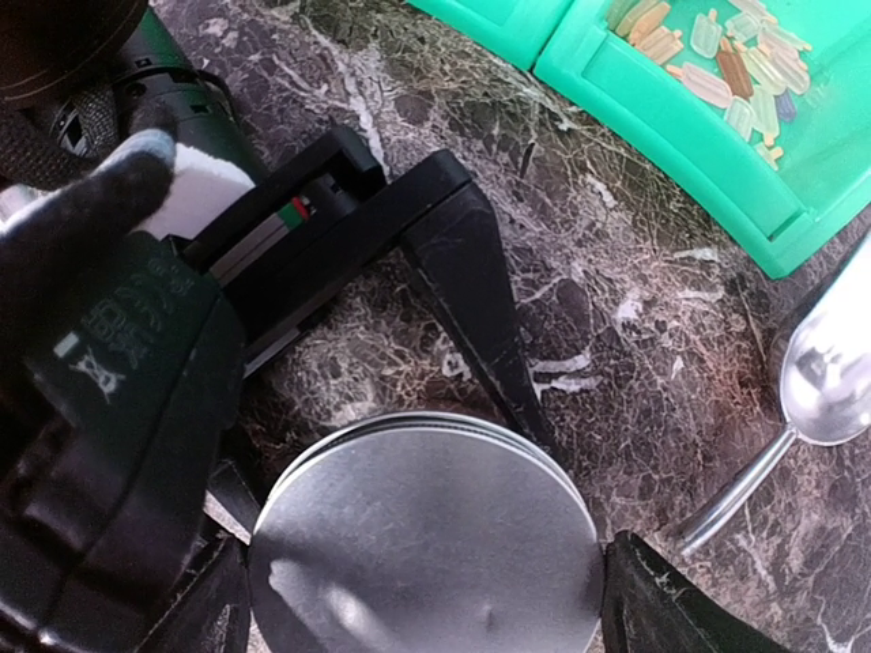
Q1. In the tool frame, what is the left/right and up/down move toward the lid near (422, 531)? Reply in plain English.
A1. 0.000 m left and 0.010 m up should do it.

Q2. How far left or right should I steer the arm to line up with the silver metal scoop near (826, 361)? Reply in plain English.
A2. 0.168 m right, more or less.

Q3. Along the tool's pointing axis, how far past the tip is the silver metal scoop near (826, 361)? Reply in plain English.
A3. About 0.062 m.

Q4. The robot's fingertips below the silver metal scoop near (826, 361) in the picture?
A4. Yes.

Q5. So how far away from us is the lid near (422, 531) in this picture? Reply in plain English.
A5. Approximately 0.091 m.

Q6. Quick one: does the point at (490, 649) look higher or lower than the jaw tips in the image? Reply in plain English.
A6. The point at (490, 649) is lower in the image.

